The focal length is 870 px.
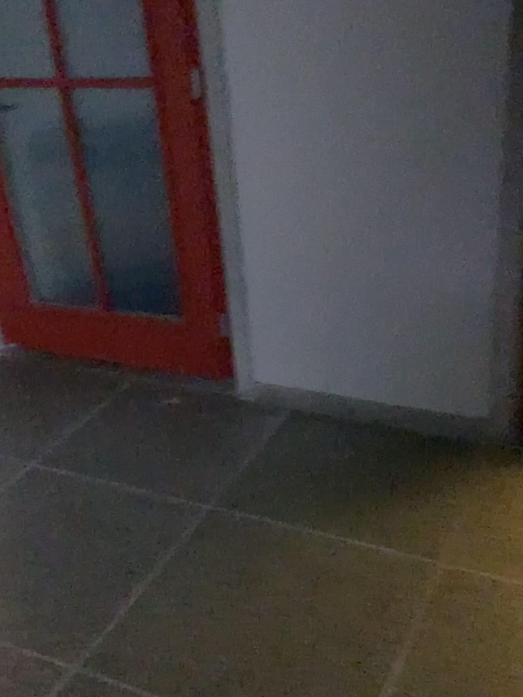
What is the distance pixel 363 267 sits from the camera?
110 inches

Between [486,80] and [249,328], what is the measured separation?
45.9 inches

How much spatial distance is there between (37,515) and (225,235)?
3.61 ft

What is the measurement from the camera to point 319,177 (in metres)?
2.71

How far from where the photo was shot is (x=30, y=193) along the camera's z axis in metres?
4.02

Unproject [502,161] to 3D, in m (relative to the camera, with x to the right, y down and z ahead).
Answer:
(0.68, -0.53, 2.47)

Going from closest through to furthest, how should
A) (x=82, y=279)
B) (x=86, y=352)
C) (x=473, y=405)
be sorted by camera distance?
(x=473, y=405) → (x=86, y=352) → (x=82, y=279)

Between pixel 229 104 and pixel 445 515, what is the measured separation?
1.42 m

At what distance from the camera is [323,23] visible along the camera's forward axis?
2.49 metres

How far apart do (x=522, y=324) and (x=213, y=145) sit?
114cm

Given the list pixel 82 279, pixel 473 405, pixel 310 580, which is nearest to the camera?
pixel 310 580

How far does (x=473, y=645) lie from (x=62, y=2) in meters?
2.66

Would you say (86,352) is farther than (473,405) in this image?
Yes

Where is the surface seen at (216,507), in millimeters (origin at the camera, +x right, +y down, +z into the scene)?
(-135, 486, 2639)

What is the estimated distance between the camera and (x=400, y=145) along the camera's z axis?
2554 millimetres

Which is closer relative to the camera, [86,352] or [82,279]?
[86,352]

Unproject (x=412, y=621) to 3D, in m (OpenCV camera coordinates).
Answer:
(0.38, 0.68, 2.16)

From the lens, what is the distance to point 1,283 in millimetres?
3606

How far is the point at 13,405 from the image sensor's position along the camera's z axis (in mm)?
3310

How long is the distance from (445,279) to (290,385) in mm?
710

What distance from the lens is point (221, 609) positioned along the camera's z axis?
2254 mm

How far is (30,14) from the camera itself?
12.1ft
